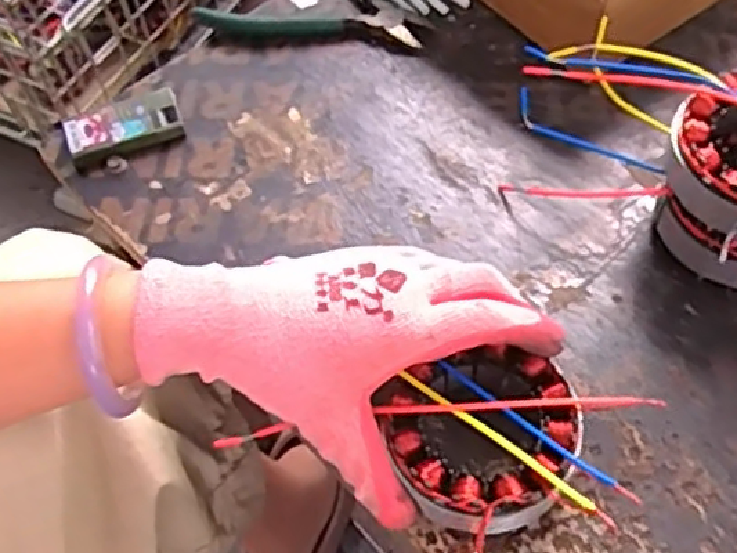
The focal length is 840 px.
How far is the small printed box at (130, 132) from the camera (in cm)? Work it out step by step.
Edges: (65, 145), (178, 110)
Physical span ≈ 7.1 cm
Apparent span = √((178 − 65)² + (145 − 110)²) = 118 px
Distance = focal length × physical span / apparent span = 840 × 7.1 / 118 = 50.5 cm
